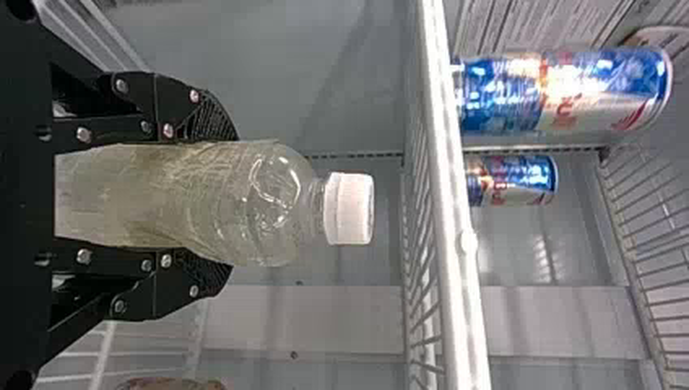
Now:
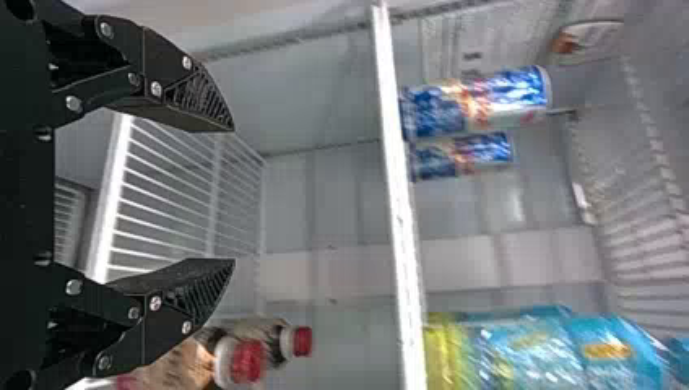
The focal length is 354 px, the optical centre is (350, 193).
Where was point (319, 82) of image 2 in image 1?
[315, 62]
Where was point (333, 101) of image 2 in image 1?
[329, 94]
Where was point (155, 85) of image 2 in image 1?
moved
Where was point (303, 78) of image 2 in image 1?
[294, 53]
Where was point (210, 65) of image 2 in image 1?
[169, 10]
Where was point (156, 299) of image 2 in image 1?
on the gripper
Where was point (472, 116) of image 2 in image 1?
[553, 106]
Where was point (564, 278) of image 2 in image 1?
[595, 352]
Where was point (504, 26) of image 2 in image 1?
[567, 16]
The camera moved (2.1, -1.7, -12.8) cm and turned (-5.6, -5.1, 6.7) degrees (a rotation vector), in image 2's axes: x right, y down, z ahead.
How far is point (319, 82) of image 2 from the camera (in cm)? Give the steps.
In image 1: (315, 62)
Lens distortion: small
Corrected for the turn = (315, 62) rotated by (5.6, 5.1, -6.7) degrees = (328, 26)
Disparity in y = 26 − 82 = -56 px
Pixels from centre = 26 − 193 = -167 px
Depth = (focal length × move down − pixels from centre × move ahead) / disparity = (354 × (-1.7) − (-167) × (-12.8)) / (-56) = (-601.8 − 2137.6) / (-56) = -2739.4 / (-56) = 48.9 cm
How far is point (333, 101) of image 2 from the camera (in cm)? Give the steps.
In image 1: (329, 94)
Lens distortion: small
Corrected for the turn = (329, 94) rotated by (5.6, 5.1, -6.7) degrees = (347, 57)
Disparity in y = 57 − 101 = -44 px
Pixels from centre = 57 − 193 = -136 px
Depth = (focal length × move down − pixels from centre × move ahead) / disparity = (354 × (-1.7) − (-136) × (-12.8)) / (-44) = (-601.8 − 1740.8) / (-44) = -2342.6 / (-44) = 53.2 cm
